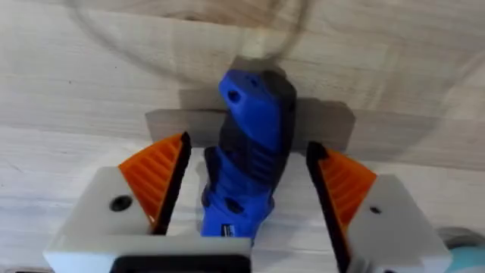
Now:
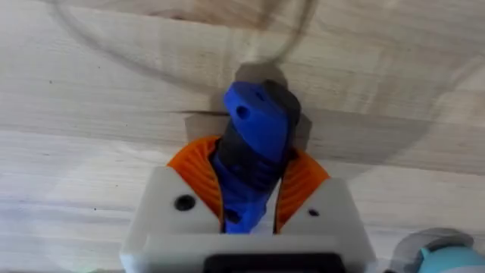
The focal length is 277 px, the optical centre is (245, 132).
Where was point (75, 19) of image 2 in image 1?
[94, 21]
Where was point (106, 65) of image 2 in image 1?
[122, 65]
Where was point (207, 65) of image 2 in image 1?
[218, 64]
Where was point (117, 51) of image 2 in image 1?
[132, 52]
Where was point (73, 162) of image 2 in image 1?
[89, 160]
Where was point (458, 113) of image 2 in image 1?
[466, 109]
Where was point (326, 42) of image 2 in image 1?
[333, 39]
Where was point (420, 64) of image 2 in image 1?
[427, 60]
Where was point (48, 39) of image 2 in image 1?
[68, 41]
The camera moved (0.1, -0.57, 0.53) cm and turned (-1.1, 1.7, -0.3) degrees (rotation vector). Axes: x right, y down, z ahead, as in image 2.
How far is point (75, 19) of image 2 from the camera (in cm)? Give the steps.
Same point in image 1: (94, 21)
Lens distortion: small
Without the rotation = (94, 21) rotated by (1.1, -1.7, 0.3) degrees = (82, 12)
Disparity in x = 82 − 75 = 7 px, too small to triangulate
Estimated depth ≈ 14.6 cm
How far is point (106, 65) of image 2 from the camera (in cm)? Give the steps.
Same point in image 1: (122, 65)
Lens distortion: small
Without the rotation = (122, 65) rotated by (1.1, -1.7, 0.3) degrees = (112, 58)
Disparity in y = 58 − 65 = -7 px, too small to triangulate
Estimated depth ≈ 16.3 cm
